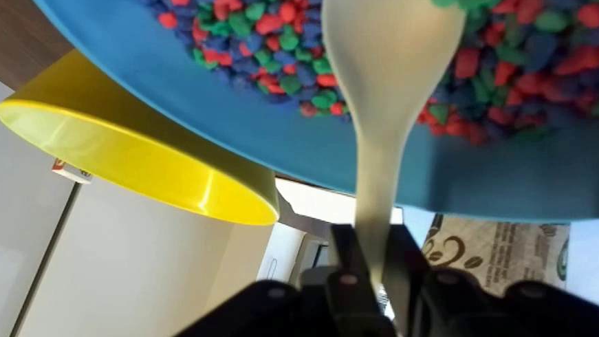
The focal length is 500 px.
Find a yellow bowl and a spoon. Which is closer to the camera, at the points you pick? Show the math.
Yellow bowl: pixel (71, 113), depth ≈ 23.2 cm
Spoon: pixel (393, 35), depth ≈ 13.9 cm
Depths: 13.9 < 23.2
Closer to the camera: spoon
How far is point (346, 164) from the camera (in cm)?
20.6
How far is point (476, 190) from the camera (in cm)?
18.5
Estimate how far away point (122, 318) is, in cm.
171.4
